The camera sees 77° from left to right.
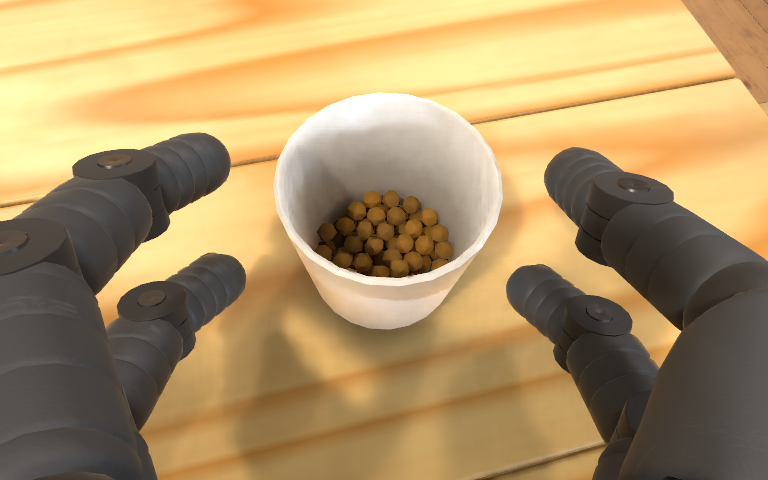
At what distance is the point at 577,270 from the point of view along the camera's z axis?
178 millimetres

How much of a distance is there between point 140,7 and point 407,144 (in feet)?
0.550

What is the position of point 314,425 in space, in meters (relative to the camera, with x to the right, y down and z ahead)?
(-0.022, 0.058, 0.151)

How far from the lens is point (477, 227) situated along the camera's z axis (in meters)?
0.138

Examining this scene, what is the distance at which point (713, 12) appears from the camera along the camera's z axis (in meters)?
1.618

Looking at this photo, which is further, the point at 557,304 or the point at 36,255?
the point at 557,304

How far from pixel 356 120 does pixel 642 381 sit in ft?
0.330

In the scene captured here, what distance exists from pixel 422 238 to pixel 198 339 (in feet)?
0.271

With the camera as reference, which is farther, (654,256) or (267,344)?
(267,344)

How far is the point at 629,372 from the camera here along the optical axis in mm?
107

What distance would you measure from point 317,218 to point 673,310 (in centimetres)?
11.1

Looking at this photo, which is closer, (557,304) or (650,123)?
(557,304)

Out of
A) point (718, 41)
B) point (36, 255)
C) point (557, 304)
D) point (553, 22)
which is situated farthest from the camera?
point (718, 41)

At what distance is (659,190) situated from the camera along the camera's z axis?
10.1cm

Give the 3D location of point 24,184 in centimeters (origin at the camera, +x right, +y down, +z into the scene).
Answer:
(-13.9, -2.1, 18.6)

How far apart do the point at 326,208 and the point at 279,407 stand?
0.220 ft

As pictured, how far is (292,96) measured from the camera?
0.210 m

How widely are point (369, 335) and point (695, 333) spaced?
111 millimetres

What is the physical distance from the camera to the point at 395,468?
146mm

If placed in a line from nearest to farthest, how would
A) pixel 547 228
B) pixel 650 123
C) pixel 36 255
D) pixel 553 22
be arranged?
pixel 36 255 → pixel 547 228 → pixel 650 123 → pixel 553 22

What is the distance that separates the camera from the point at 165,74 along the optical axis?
21.4 cm

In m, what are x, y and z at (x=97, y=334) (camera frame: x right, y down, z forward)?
(-0.038, 0.013, 0.065)

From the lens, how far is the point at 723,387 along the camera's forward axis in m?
0.054
